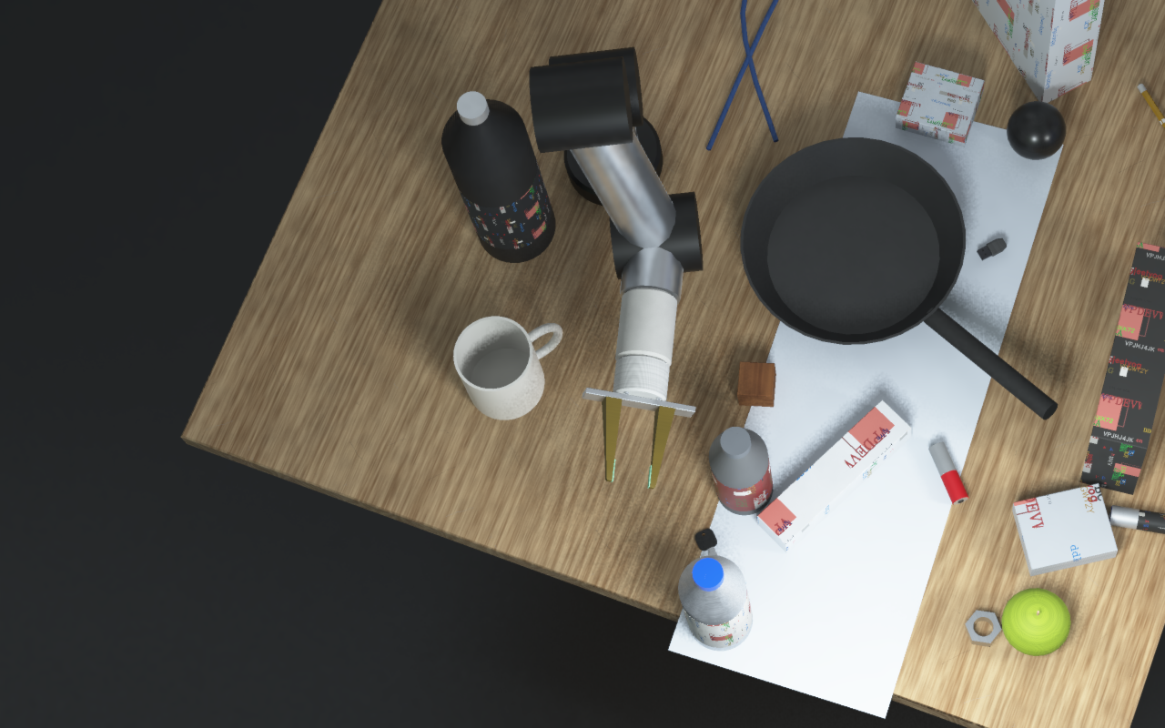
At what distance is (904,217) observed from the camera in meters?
2.692

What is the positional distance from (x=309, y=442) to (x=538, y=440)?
251 mm

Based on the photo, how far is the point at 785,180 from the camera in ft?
8.852

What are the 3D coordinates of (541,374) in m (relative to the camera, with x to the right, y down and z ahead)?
(-0.044, 0.011, 2.662)

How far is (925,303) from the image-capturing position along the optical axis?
104.13 inches

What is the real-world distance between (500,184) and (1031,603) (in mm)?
684

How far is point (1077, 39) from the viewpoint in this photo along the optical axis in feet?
8.551

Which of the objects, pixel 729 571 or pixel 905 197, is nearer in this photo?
pixel 729 571

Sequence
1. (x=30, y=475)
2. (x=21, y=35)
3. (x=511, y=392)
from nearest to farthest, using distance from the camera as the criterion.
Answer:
1. (x=511, y=392)
2. (x=30, y=475)
3. (x=21, y=35)

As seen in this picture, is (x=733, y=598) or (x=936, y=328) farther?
(x=936, y=328)

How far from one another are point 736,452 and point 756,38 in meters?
0.560

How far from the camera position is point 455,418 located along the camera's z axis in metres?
2.680

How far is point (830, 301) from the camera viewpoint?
266.9 centimetres

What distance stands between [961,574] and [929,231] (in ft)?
1.256

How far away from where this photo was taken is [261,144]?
3816mm

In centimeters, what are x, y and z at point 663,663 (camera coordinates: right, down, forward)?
(11.3, 42.0, 346.7)

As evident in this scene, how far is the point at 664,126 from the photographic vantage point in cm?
276.8

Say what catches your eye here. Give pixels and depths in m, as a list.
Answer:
- mug (502, 365): 2.690 m
